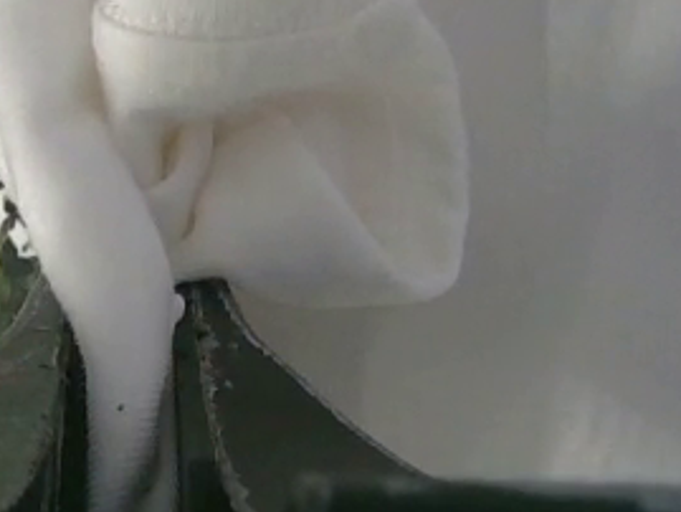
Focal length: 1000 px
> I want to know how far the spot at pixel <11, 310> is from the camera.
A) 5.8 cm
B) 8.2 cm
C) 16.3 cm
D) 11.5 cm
C
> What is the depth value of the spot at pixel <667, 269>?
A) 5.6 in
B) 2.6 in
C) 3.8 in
A
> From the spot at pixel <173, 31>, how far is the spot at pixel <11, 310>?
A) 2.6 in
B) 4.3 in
A
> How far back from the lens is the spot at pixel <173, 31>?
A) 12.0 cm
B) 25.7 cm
A
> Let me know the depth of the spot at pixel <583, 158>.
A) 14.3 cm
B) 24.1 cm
A
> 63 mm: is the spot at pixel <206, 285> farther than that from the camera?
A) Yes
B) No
A
